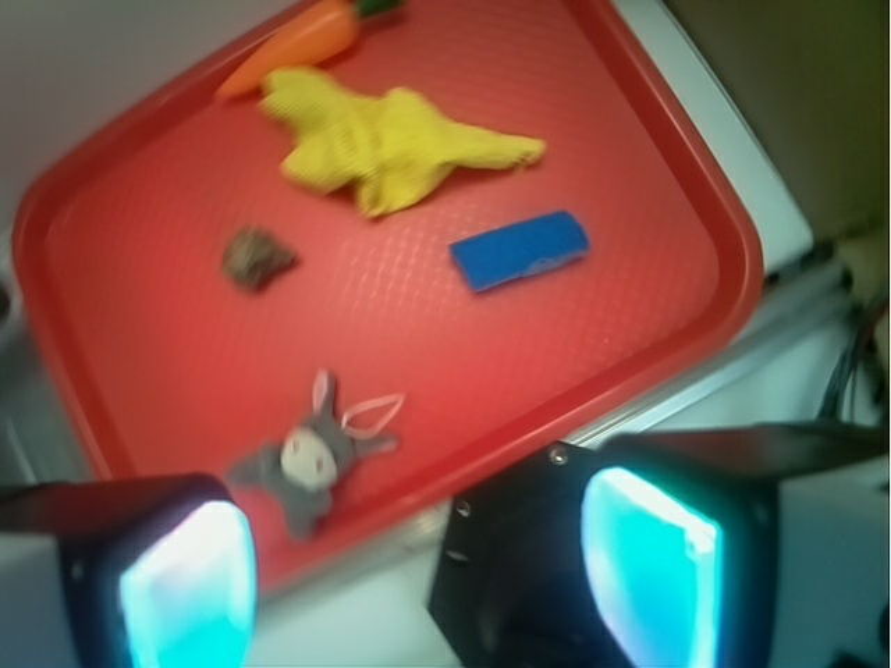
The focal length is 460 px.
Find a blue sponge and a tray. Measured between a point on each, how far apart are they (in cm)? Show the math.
Blue sponge: pixel (522, 249), depth ≈ 25.0 cm
Tray: pixel (155, 362), depth ≈ 28.8 cm
Offset in the image plane ≈ 23.5 cm
Depth offset = 28.8 - 25.0 = 3.8 cm
Total distance = √(offset in the image plane² + depth offset²) = √(23.5² + 3.8²) = 23.8 cm
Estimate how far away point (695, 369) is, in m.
0.250
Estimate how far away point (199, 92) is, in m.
0.285
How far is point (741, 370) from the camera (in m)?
0.250
